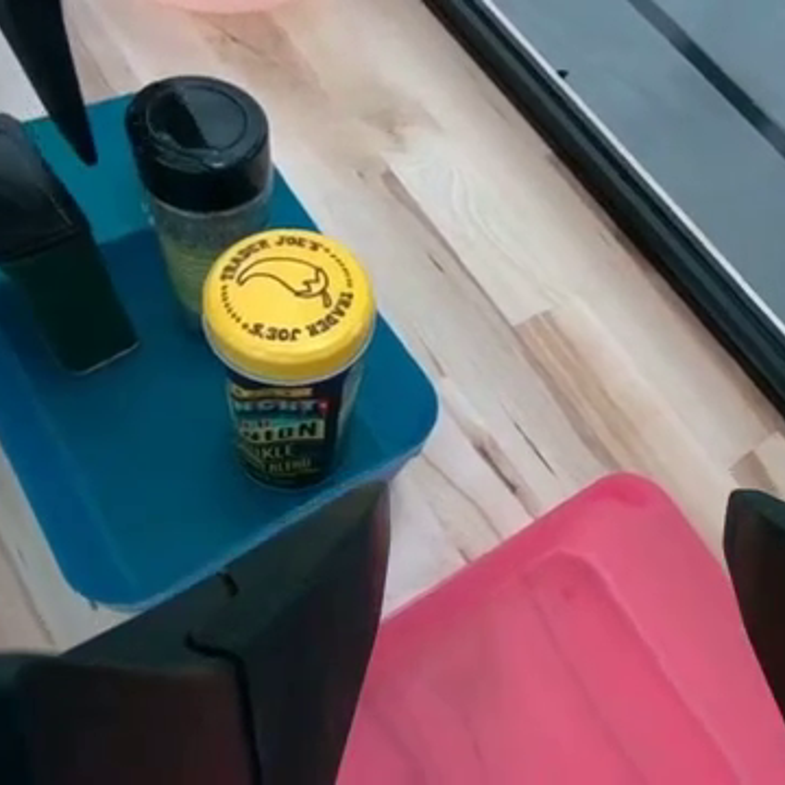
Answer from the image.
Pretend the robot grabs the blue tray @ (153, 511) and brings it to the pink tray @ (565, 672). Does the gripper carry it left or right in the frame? Right
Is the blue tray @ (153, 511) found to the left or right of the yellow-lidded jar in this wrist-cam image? Left
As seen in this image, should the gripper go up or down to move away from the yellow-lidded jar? Down
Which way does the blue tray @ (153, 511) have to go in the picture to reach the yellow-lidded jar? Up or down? Up
